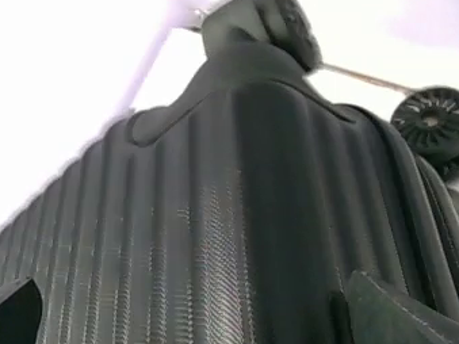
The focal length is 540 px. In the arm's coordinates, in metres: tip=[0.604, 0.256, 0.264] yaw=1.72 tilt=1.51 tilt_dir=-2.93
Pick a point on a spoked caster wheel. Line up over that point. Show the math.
Spoked caster wheel: at (436, 118)
Spot straight below the gripper: (207, 285)
Offset right in the image ≈ 0.020 m
Offset up in the image ≈ 0.185 m
Image right, in the arm's axes = (cos(yaw), sin(yaw)) = (cos(1.72), sin(1.72)) = (-0.149, 0.989)
Image up, in the arm's axes = (-sin(yaw), cos(yaw)) = (-0.989, -0.149)
Move = offset right * image right + offset up * image up = 0.020 * (-0.149, 0.989) + 0.185 * (-0.989, -0.149) = (-0.186, -0.008) m
Goal = tip + move = (0.604, 0.256) + (-0.186, -0.008) = (0.418, 0.248) m
Distance to move = sqrt((-0.186)^2 + (-0.008)^2) = 0.186 m
Lined up already (within 0.02 m)? 0.186 >= 0.02, so no
